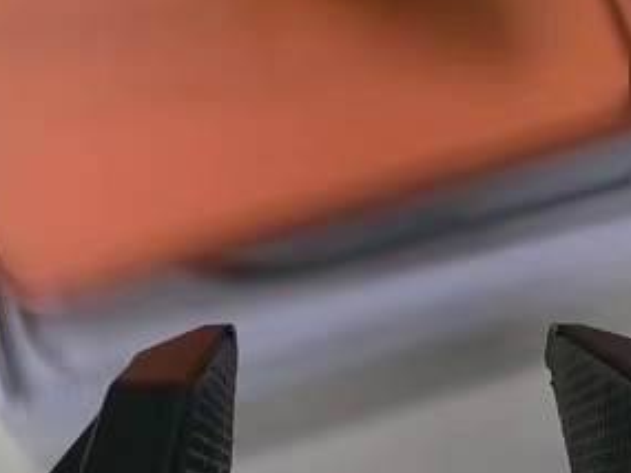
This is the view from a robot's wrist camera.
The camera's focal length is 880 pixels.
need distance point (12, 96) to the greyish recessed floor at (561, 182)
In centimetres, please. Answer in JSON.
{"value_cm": 11.2}
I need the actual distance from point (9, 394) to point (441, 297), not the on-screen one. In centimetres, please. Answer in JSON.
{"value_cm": 8.0}
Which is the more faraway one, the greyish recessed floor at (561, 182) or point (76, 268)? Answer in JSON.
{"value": "greyish recessed floor at (561, 182)"}
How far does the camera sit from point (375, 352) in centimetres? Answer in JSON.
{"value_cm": 15.5}
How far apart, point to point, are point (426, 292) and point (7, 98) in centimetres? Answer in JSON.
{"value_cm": 8.2}
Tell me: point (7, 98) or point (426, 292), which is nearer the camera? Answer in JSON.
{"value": "point (7, 98)"}
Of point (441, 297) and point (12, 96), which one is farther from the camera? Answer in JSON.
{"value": "point (441, 297)"}
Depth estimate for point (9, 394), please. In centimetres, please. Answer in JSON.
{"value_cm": 14.6}
